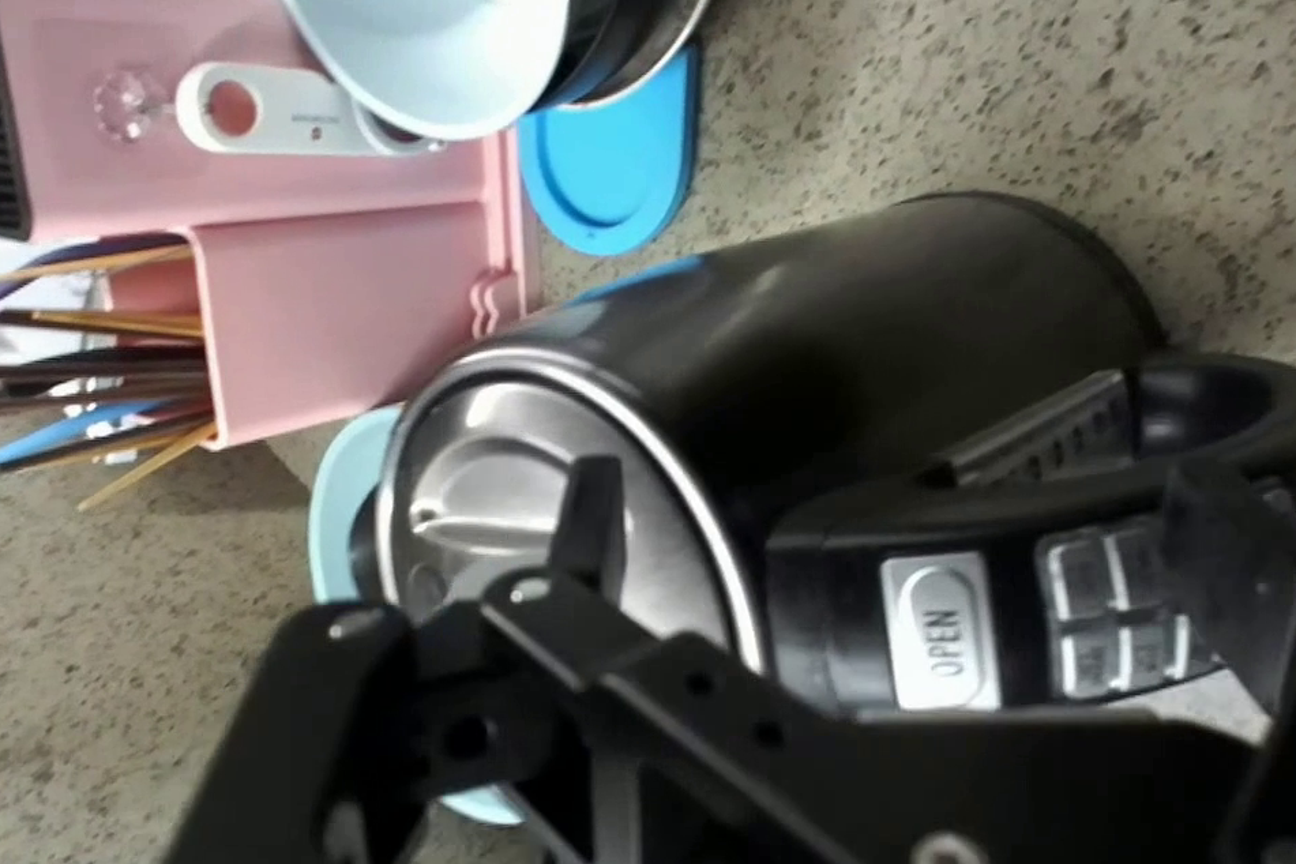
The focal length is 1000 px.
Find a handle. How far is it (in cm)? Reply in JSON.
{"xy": [259, 109], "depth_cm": 41.2}
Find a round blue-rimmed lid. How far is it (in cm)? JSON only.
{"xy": [604, 154], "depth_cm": 48.7}
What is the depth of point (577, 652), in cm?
10.3
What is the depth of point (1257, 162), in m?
0.330
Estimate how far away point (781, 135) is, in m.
0.434
